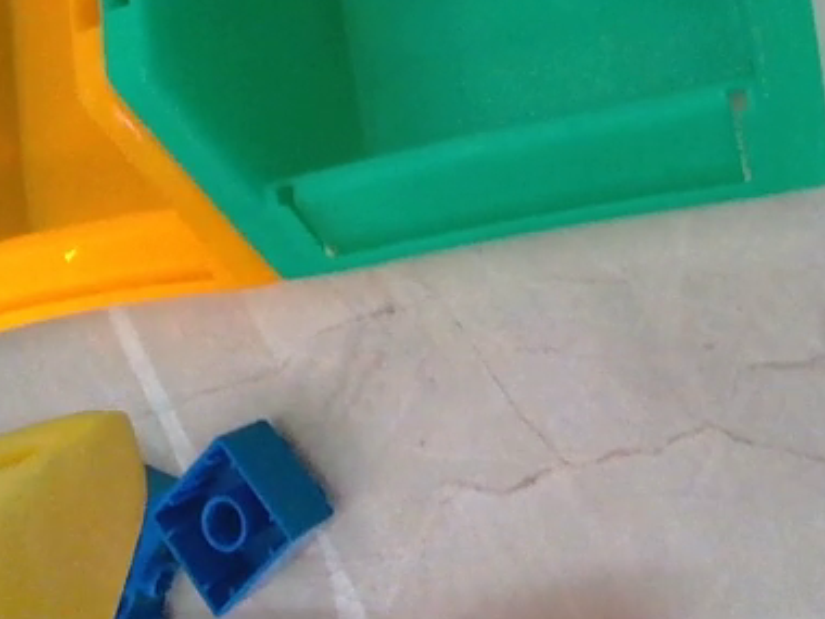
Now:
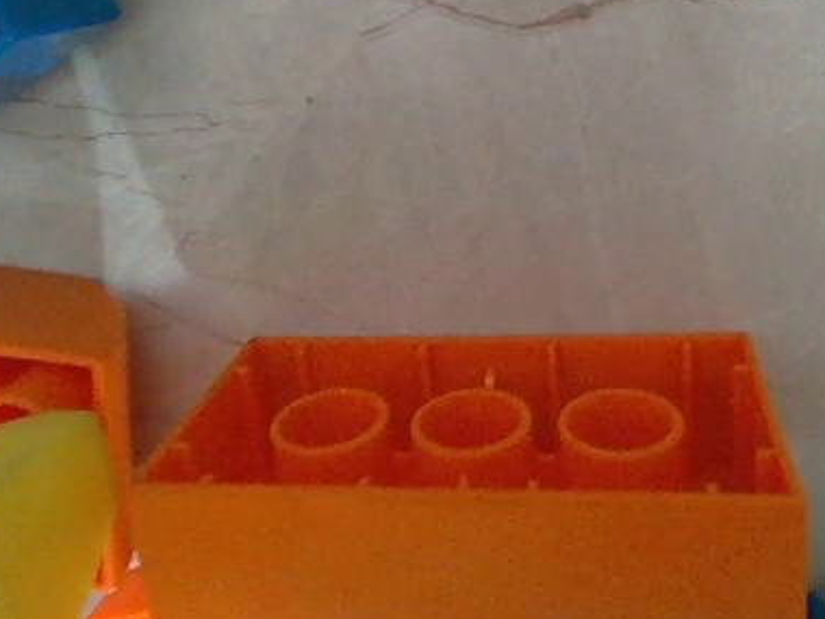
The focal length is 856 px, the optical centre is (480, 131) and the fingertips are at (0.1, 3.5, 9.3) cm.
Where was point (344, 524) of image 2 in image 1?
out of view
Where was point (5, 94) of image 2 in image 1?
[290, 558]
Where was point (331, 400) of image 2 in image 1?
out of view
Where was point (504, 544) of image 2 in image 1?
out of view
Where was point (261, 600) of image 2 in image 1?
out of view
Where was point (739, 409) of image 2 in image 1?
out of view
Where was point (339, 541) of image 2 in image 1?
out of view
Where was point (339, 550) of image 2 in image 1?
out of view
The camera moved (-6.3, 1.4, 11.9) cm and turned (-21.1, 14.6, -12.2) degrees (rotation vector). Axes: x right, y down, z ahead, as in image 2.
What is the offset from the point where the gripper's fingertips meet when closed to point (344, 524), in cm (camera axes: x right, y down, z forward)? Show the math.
Match in image 1: out of view, so can't triangulate
Depth by eye ≈ 7.8 cm
Right of the camera = (x - centre x) × depth / focal length = (344 - 480) × 7.8 / 856 = -1.2 cm
Down from the camera = (y - centre y) × depth / focal length = (524 - 131) × 7.8 / 856 = 3.6 cm
Offset = (right, down, depth) - fingertips = (-1.2, 3.6, 7.8) - (0.1, 3.5, 9.3) = (-1.3, 0.1, -1.5) cm
Between the fingers? yes
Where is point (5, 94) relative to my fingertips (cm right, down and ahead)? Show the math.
Match in image 1: (290, 558)
Lens distortion: too large to triangulate
Depth by eye ≈ 10.0 cm
Right of the camera = (x - centre x) × depth / focal length = (5 - 480) × 10.0 / 856 = -5.5 cm
Down from the camera = (y - centre y) × depth / focal length = (94 - 131) × 10.0 / 856 = -0.4 cm
Offset = (right, down, depth) - fingertips = (-5.5, -0.4, 10.0) - (0.1, 3.5, 9.3) = (-5.6, -3.9, 0.7) cm
Between the fingers? no
